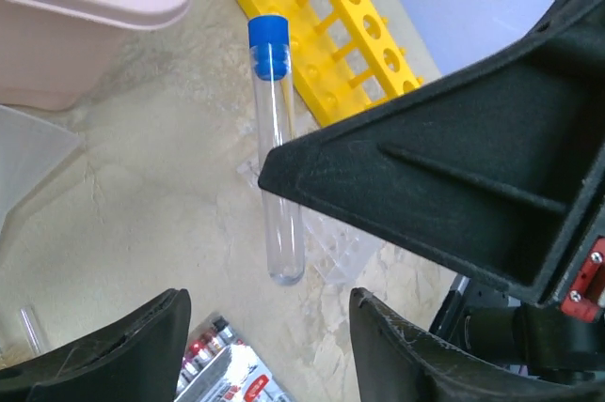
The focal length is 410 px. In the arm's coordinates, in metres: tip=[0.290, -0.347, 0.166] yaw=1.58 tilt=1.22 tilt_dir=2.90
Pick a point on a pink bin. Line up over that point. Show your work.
Pink bin: pixel (18, 52)
Spot straight below the gripper: (144, 324)
Offset right in the image ≈ -0.094 m
Offset up in the image ≈ 0.105 m
Image right, in the arm's axes = (cos(yaw), sin(yaw)) = (cos(1.58), sin(1.58)) = (-0.009, 1.000)
Image up, in the arm's axes = (-sin(yaw), cos(yaw)) = (-1.000, -0.009)
Move = offset right · image right + offset up · image up = -0.094 · (-0.009, 1.000) + 0.105 · (-1.000, -0.009) = (-0.104, -0.095) m
New position = tip + move = (0.290, -0.347) + (-0.104, -0.095) = (0.186, -0.442) m
Distance to move = √((-0.104)² + (-0.095)²) = 0.141 m
Lined up before the move (within 0.02 m)? 0.141 ≥ 0.02, so no
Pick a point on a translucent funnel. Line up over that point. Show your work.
Translucent funnel: pixel (21, 146)
Spot straight below the gripper: (144, 324)
Offset right in the image ≈ -0.087 m
Offset up in the image ≈ 0.101 m
Image right, in the arm's axes = (cos(yaw), sin(yaw)) = (cos(1.58), sin(1.58)) = (-0.009, 1.000)
Image up, in the arm's axes = (-sin(yaw), cos(yaw)) = (-1.000, -0.009)
Move = offset right · image right + offset up · image up = -0.087 · (-0.009, 1.000) + 0.101 · (-1.000, -0.009) = (-0.100, -0.088) m
New position = tip + move = (0.290, -0.347) + (-0.100, -0.088) = (0.190, -0.435) m
Distance to move = √((-0.100)² + (-0.088)²) = 0.133 m
Lined up before the move (within 0.02 m)? 0.133 ≥ 0.02, so no
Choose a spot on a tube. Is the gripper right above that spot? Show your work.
Tube: pixel (270, 61)
Spot straight below the gripper: (144, 324)
Offset right in the image ≈ -0.026 m (measured in the arm's xy plane; from this camera angle, the point appears right of the landing spot)
Offset up in the image ≈ 0.062 m
Image right, in the arm's axes = (cos(yaw), sin(yaw)) = (cos(1.58), sin(1.58)) = (-0.009, 1.000)
Image up, in the arm's axes = (-sin(yaw), cos(yaw)) = (-1.000, -0.009)
Move = offset right · image right + offset up · image up = -0.026 · (-0.009, 1.000) + 0.062 · (-1.000, -0.009) = (-0.062, -0.027) m
New position = tip + move = (0.290, -0.347) + (-0.062, -0.027) = (0.228, -0.374) m
Distance to move = √((-0.062)² + (-0.027)²) = 0.068 m
Lined up (within 0.02 m)? 0.068 ≥ 0.02, so no
